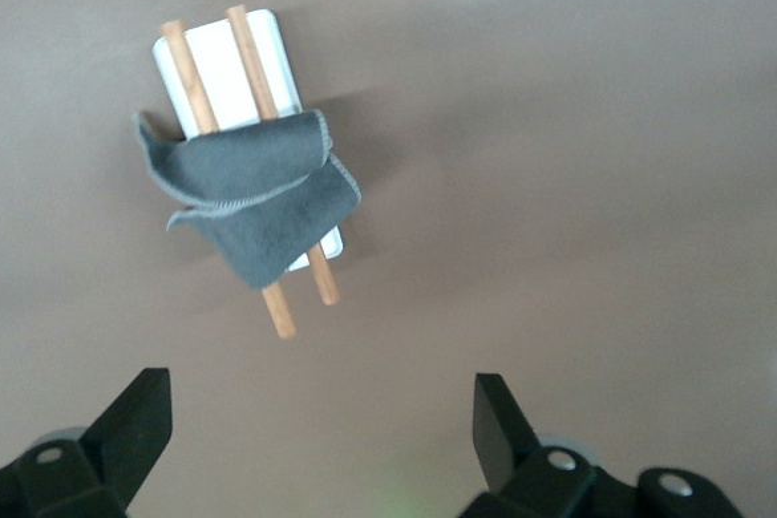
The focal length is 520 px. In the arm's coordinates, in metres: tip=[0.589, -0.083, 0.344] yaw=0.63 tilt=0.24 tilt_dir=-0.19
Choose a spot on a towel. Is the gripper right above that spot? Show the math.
Towel: pixel (264, 186)
Going straight down, the gripper lands at: (291, 213)
Offset right in the image ≈ -0.018 m
Offset up in the image ≈ 0.023 m
Image right, in the arm's axes = (cos(yaw), sin(yaw)) = (cos(0.63), sin(0.63)) = (0.808, 0.589)
Image up, in the arm's axes = (-sin(yaw), cos(yaw)) = (-0.589, 0.808)
Move = offset right × image right + offset up × image up = -0.018 × (0.808, 0.589) + 0.023 × (-0.589, 0.808) = (-0.028, 0.008) m
New position = tip + move = (0.589, -0.083) + (-0.028, 0.008) = (0.561, -0.075) m
Length of the move = √((-0.028)² + 0.008²) = 0.029 m
Lined up (within 0.02 m)? 0.029 ≥ 0.02, so no
